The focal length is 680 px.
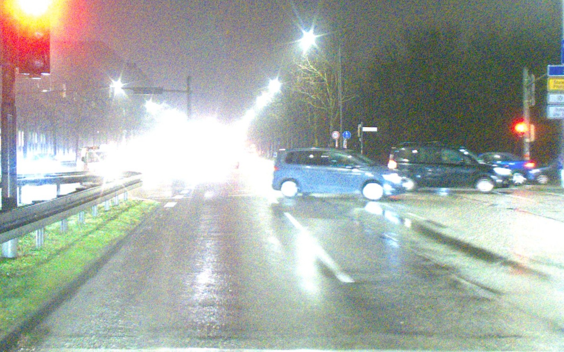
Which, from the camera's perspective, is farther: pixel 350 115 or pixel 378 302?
pixel 350 115

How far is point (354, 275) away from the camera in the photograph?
890cm

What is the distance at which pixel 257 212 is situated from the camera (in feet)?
58.6

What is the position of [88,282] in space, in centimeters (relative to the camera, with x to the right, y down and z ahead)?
(-228, 119, 787)

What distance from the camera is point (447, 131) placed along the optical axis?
62334mm

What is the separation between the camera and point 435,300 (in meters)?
7.37

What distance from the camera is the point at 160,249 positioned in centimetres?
1088

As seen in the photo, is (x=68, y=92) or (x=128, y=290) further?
(x=68, y=92)

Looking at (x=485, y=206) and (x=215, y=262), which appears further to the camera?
(x=485, y=206)

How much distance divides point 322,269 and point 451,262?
1.98 metres

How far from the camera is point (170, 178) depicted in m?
41.7

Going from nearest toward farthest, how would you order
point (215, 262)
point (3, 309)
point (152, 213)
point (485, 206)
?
point (3, 309)
point (215, 262)
point (152, 213)
point (485, 206)

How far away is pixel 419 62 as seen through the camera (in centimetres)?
7041

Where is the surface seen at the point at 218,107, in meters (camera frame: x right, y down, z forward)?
(-3.96, -4.11, 42.01)

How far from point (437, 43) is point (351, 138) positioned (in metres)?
22.2

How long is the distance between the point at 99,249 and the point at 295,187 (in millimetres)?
12886

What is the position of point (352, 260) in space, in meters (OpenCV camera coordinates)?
(1.04, 1.19, 10.11)

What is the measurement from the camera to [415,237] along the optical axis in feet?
41.7

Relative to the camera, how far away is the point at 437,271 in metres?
9.14

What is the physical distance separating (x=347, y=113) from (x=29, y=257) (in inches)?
1802

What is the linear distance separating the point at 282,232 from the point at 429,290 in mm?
5567

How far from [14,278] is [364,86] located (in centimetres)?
4809

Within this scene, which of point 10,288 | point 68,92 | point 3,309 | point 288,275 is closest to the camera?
point 3,309
